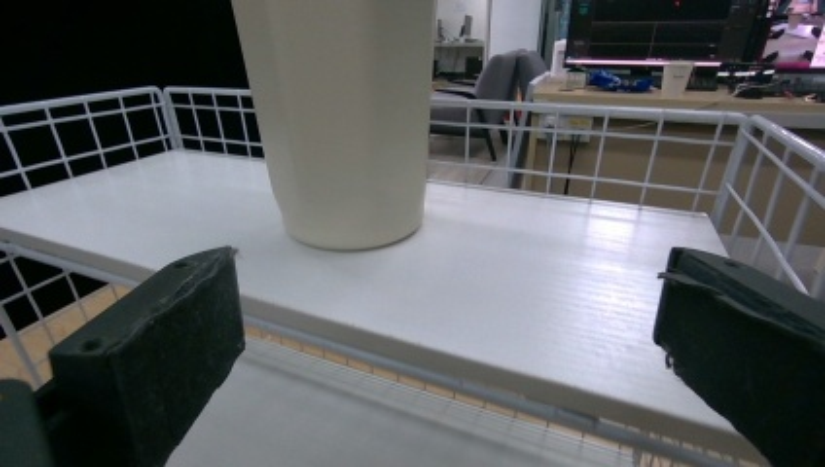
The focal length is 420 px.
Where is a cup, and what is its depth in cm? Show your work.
Pixel: (341, 117)
Opposite edges: (259, 125), (429, 125)
Size in the image = 429 - 259 = 170 px
Physical size ≈ 7.1 cm
Distance = focal length · physical size / size in the image = 420 · 7.1 / 170 = 17.5 cm
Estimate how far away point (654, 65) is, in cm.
164.8
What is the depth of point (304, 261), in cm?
18.0
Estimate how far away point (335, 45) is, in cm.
14.8
